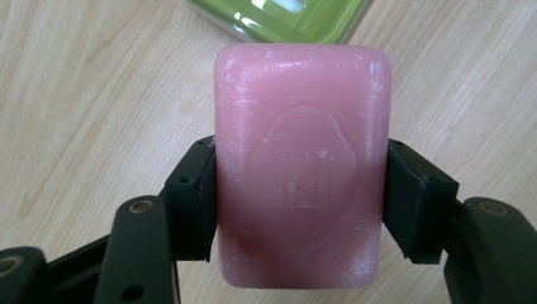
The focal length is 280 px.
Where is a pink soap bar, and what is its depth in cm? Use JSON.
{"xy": [303, 94], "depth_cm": 7.4}
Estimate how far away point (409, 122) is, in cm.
17.1
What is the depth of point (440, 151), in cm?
17.4
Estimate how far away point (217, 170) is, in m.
0.083
